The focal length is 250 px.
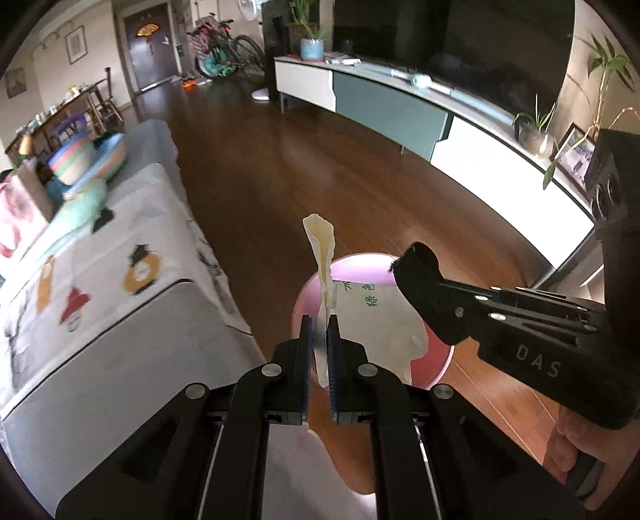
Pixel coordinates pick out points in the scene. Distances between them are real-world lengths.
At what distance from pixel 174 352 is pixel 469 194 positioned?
1.179 m

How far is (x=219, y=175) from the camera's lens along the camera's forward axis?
1.031 m

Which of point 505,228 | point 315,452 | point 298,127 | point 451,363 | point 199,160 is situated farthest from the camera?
point 298,127

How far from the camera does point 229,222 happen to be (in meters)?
0.847

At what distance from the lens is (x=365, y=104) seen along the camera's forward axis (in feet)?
2.804

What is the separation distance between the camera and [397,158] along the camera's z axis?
1.087m

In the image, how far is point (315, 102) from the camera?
1101 millimetres

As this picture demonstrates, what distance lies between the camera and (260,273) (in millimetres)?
721

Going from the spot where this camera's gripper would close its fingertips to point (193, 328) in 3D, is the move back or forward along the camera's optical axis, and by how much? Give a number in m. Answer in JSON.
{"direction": "forward", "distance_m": 0.064}

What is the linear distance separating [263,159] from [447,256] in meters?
0.909

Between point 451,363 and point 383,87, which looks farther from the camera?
point 383,87

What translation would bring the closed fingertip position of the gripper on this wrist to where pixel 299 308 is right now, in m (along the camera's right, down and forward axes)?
(-0.031, 0.033, 0.217)

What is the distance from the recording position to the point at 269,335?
0.610 meters

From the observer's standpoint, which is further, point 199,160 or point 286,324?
point 199,160

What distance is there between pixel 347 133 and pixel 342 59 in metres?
0.439

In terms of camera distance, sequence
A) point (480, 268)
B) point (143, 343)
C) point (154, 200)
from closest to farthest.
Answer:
1. point (143, 343)
2. point (154, 200)
3. point (480, 268)

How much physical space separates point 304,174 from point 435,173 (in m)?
0.614

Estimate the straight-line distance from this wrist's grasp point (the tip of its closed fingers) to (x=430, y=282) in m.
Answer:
0.069

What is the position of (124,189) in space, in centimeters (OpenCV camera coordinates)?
(-35.3, -13.0, 32.5)

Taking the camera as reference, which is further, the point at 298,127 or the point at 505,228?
the point at 298,127

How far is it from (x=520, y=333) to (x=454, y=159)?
0.817 m

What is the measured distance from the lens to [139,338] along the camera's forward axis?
183mm

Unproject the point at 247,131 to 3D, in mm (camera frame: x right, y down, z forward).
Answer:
(-439, -781, 1296)

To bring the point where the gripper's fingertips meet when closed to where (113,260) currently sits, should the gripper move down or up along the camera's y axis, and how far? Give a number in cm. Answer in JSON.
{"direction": "up", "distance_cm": 3.5}

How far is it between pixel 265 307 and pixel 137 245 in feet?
1.445

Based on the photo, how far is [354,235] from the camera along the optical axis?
797 mm

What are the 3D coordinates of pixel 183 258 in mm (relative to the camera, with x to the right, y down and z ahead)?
(-157, -3, 251)
